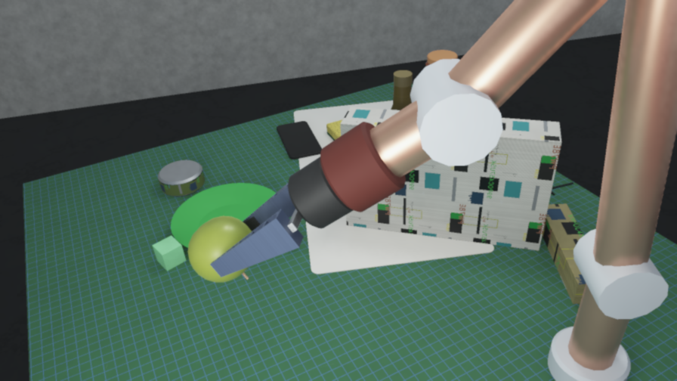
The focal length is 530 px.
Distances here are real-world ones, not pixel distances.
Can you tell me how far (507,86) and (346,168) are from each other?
148 mm

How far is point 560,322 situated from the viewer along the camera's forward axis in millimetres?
724

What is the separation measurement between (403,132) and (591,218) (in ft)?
1.934

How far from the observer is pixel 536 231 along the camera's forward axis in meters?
0.820

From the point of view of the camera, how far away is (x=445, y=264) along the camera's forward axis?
828 mm

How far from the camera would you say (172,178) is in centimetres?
101.2

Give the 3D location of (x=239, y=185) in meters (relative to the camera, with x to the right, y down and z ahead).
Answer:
(-0.187, -0.009, 1.004)

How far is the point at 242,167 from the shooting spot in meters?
1.096

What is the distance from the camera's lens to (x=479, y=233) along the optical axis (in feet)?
2.793

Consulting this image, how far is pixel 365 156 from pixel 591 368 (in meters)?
0.395

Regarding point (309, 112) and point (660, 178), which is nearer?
point (660, 178)

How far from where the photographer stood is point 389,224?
0.891m

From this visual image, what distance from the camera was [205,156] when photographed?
3.747ft

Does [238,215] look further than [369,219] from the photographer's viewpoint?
Yes

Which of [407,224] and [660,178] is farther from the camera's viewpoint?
[407,224]

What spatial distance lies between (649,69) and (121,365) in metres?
0.687

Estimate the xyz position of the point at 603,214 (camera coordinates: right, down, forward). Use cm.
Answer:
(25.6, 2.3, 51.6)

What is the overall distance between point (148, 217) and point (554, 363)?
0.710 meters

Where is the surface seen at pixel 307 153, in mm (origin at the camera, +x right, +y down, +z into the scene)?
(-65, -78, 1110)

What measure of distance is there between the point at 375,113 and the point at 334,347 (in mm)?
353

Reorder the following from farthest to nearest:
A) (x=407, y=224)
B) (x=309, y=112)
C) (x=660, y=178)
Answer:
(x=309, y=112)
(x=407, y=224)
(x=660, y=178)

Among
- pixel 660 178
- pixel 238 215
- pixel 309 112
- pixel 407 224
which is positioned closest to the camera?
pixel 660 178

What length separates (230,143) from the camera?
118.2 centimetres
